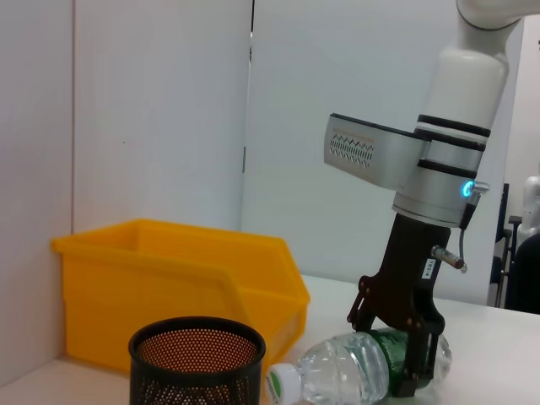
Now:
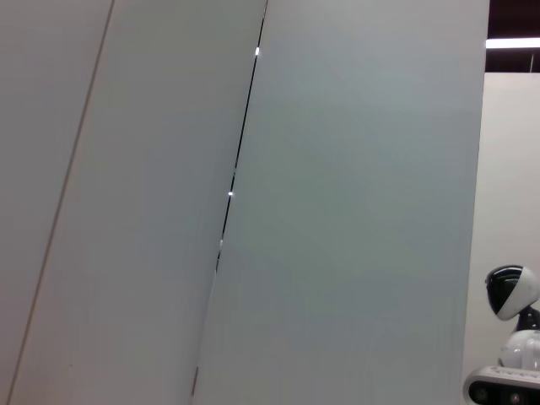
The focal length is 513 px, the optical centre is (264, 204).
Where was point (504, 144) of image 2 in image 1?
out of view
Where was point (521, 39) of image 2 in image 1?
out of view
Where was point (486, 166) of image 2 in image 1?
out of view
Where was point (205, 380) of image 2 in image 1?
[254, 158]
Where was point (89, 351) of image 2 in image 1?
[138, 129]
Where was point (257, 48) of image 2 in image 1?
out of view
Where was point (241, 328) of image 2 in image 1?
[283, 104]
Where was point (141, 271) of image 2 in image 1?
[173, 48]
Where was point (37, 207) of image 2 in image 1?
out of view
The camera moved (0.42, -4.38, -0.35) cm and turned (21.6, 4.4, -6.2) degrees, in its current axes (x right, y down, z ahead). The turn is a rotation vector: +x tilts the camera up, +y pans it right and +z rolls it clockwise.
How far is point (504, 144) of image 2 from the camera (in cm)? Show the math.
Same point in image 1: out of view, so can't triangulate
Depth ≈ 260.8 cm
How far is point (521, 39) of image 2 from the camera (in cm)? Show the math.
Same point in image 1: out of view, so can't triangulate
Depth ≈ 310.8 cm
